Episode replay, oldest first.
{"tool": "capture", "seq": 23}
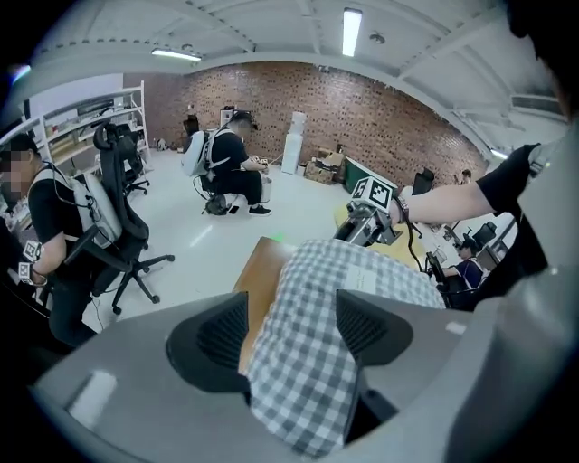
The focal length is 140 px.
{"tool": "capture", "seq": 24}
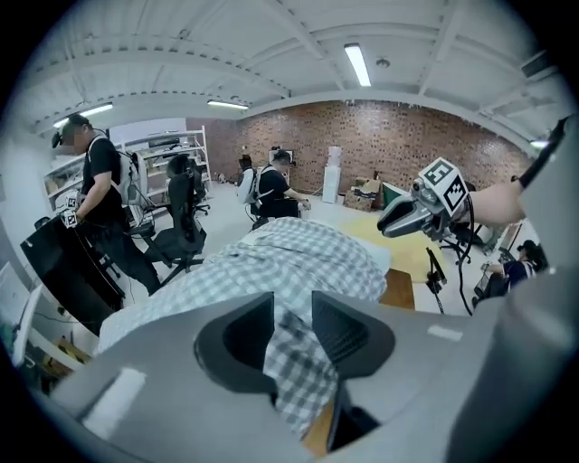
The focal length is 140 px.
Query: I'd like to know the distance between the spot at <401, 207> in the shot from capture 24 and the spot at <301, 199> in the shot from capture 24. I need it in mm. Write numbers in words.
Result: one thousand four hundred thirty-seven millimetres
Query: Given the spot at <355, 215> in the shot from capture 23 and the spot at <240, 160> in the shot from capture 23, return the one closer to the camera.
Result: the spot at <355, 215> in the shot from capture 23
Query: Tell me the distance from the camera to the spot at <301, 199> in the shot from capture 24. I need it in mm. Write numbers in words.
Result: one thousand six hundred fifty-three millimetres
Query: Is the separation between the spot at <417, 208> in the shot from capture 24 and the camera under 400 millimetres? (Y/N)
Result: Y
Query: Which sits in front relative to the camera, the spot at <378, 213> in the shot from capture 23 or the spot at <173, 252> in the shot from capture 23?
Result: the spot at <378, 213> in the shot from capture 23
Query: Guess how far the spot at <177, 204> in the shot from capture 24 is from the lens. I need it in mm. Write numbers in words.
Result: eight hundred twenty-eight millimetres
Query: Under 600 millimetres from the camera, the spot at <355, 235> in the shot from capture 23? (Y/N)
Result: Y
